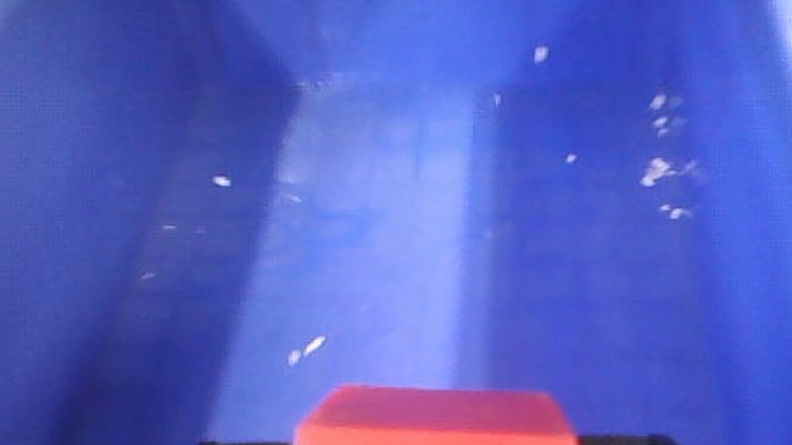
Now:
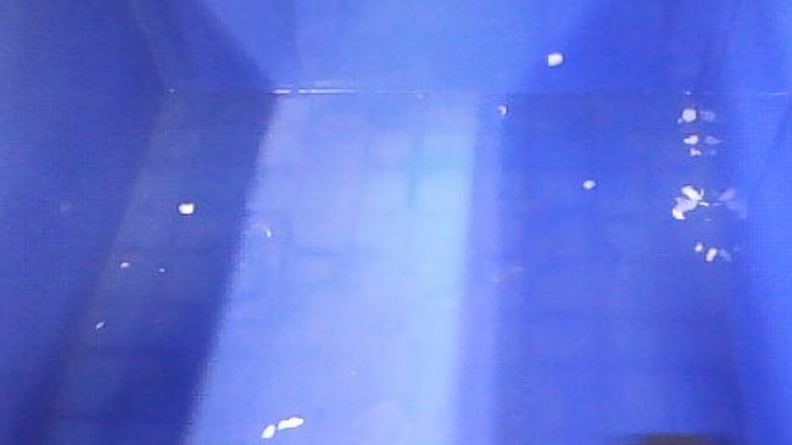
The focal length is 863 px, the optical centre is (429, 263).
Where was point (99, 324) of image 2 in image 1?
[144, 277]
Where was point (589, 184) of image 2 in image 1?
[571, 158]
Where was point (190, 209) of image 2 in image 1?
[225, 181]
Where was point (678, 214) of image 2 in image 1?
[649, 181]
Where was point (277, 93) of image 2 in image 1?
[301, 85]
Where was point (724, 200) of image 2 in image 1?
[689, 169]
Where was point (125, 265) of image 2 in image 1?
[167, 227]
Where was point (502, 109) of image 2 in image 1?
[496, 96]
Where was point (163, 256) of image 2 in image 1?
[205, 221]
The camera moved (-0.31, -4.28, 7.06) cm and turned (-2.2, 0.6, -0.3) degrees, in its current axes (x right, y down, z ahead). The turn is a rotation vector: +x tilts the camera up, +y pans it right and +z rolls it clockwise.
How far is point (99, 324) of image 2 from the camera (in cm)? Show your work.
In image 1: (144, 277)
Lens distortion: small
Without the rotation = (144, 277) rotated by (2.2, -0.6, 0.3) degrees = (134, 242)
Shift in y = 242 - 324 = -82 px
Pixels from centre = 242 - 263 = -21 px
Depth = (focal length * move down - pixels from centre * move ahead) / shift = (863 * (-4.28) - (-21) * 7.06) / (-82) = (-3693.64 - (-148.26)) / (-82) = -3545.38 / (-82) = 43.2 cm
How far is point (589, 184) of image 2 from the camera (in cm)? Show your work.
In image 1: (571, 158)
Lens distortion: small
Without the rotation = (571, 158) rotated by (2.2, -0.6, 0.3) degrees = (563, 125)
Shift in y = 125 - 184 = -59 px
Pixels from centre = 125 - 263 = -138 px
Depth = (focal length * move down - pixels from centre * move ahead) / shift = (863 * (-4.28) - (-138) * 7.06) / (-59) = (-3693.64 - (-974.28)) / (-59) = -2719.36 / (-59) = 46.1 cm
